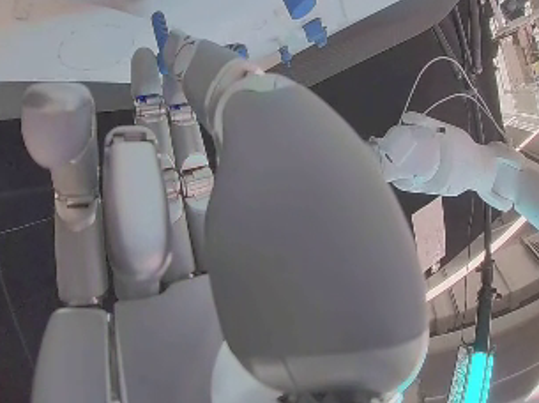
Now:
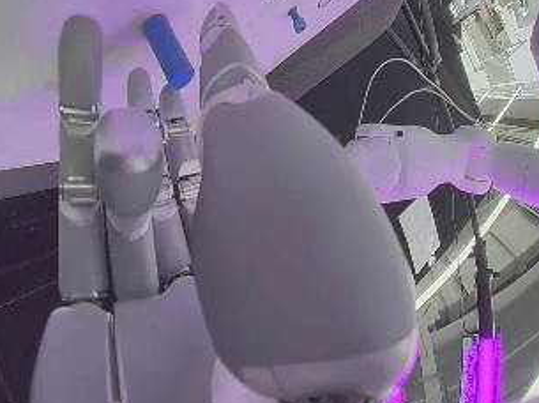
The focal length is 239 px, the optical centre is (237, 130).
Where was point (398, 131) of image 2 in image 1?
[441, 127]
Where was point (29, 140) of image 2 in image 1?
[90, 49]
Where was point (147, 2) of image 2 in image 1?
out of view
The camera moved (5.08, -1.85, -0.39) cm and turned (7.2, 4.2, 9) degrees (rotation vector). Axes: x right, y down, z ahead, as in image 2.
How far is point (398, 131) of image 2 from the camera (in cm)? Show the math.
Match in image 1: (441, 127)
Lens distortion: too large to triangulate
Depth by eye ≈ 34.3 cm
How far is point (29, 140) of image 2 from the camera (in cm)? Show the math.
Match in image 1: (90, 49)
Lens distortion: too large to triangulate
Depth by eye ≈ 16.5 cm
